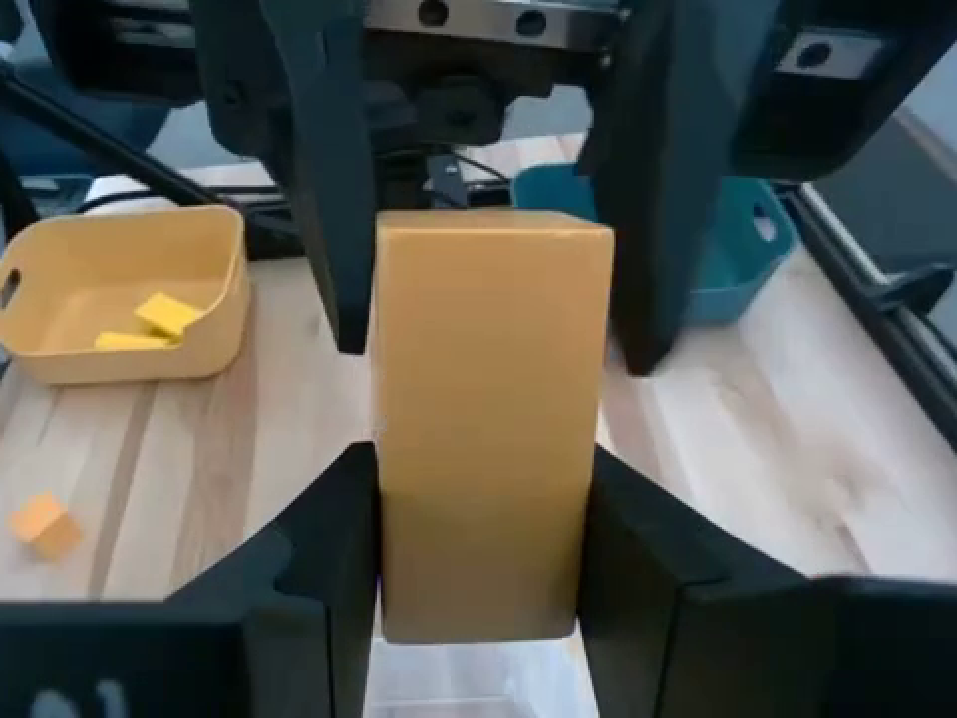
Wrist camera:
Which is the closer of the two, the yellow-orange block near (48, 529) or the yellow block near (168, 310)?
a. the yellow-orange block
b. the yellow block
a.
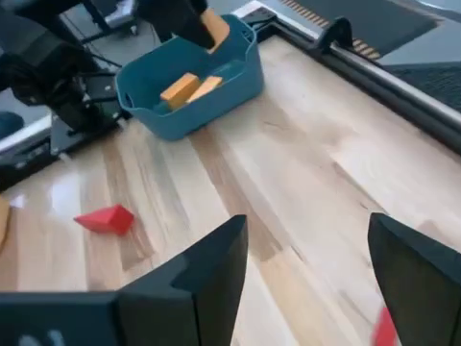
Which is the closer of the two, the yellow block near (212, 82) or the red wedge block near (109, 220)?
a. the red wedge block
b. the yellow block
a.
